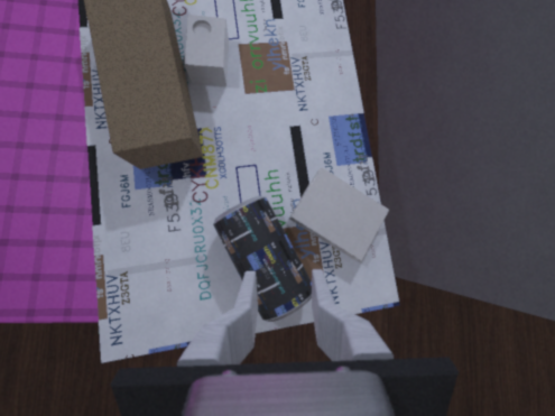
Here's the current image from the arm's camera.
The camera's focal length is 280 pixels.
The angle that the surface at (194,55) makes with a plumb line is 90°.
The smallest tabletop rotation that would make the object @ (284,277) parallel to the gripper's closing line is 63°.
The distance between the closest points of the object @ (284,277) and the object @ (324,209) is 1.6 centimeters.
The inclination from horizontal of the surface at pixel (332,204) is 0°.
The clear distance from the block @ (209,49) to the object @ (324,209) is 16.3 centimeters.
